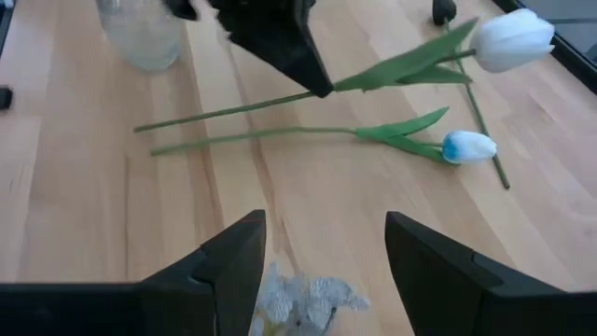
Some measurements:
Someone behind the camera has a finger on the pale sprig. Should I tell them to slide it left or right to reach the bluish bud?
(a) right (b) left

(a)

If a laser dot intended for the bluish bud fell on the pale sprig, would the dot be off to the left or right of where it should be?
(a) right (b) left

(b)

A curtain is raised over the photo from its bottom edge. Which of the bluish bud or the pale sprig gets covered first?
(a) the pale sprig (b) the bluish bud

(a)

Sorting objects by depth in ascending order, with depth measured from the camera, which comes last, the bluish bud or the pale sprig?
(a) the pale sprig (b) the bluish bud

(b)

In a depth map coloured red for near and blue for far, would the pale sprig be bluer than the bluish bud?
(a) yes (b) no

(b)

